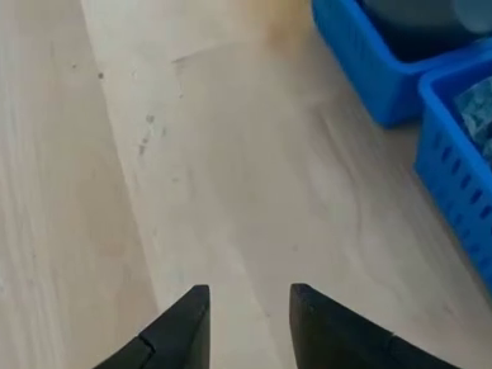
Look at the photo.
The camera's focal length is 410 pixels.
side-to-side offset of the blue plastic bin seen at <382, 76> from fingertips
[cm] It's 6.6 cm to the right.
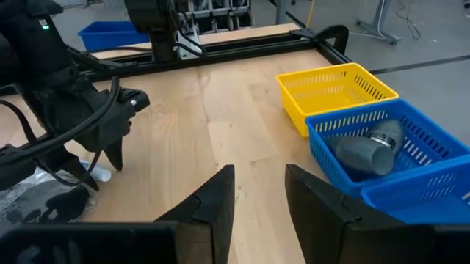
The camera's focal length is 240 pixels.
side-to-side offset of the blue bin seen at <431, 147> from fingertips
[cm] It's 23.6 cm to the right.
